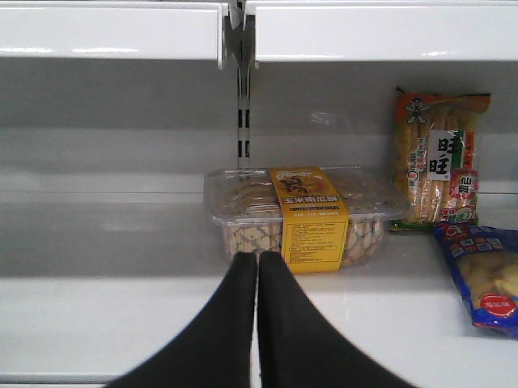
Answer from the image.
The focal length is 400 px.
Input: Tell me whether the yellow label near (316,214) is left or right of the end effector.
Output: right
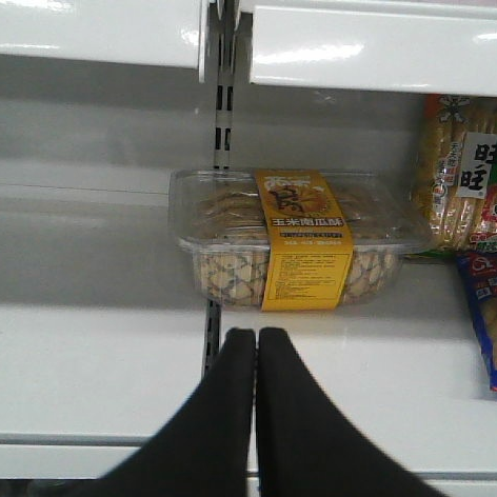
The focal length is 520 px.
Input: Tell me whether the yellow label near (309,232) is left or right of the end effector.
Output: right
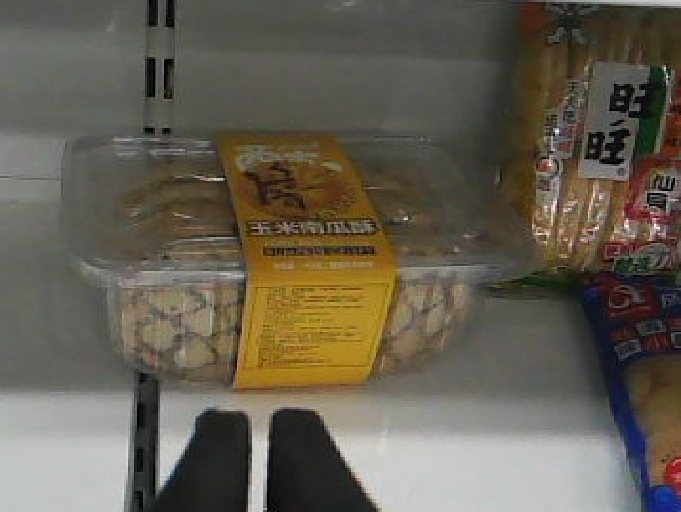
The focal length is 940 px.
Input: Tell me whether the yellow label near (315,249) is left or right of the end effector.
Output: right
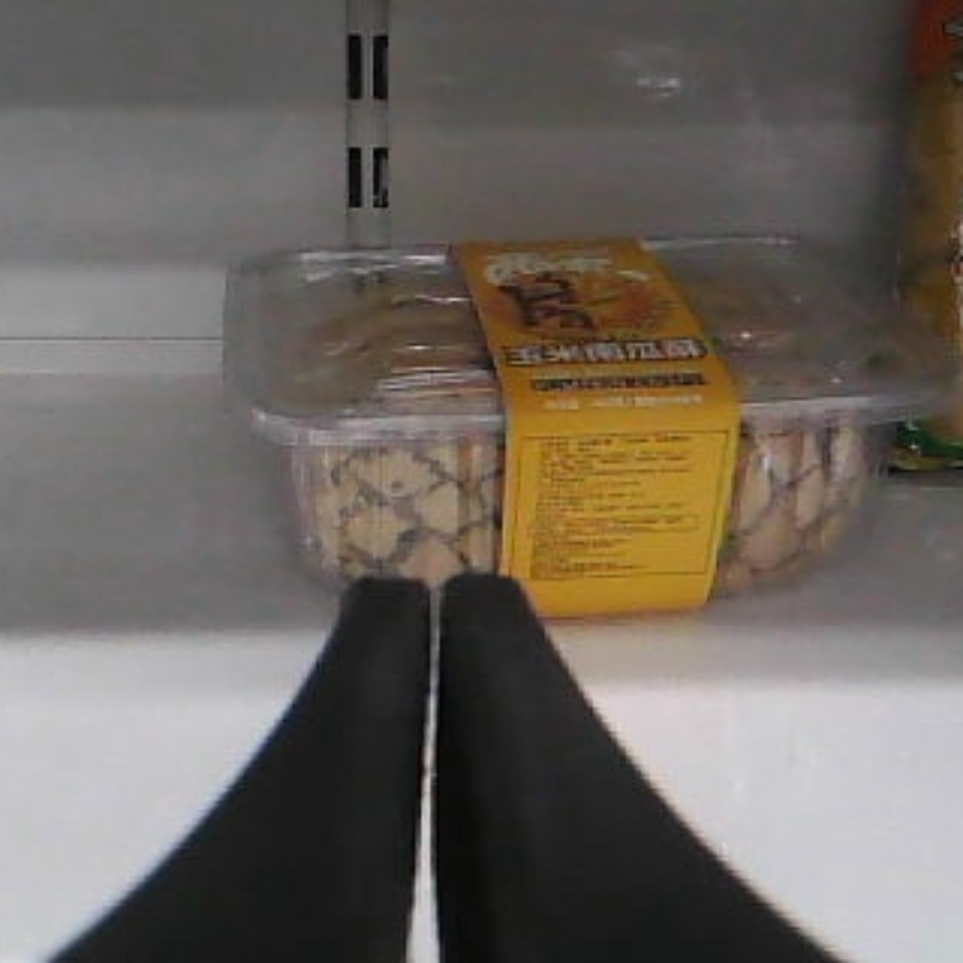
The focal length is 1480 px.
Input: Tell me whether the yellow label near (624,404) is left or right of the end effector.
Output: right
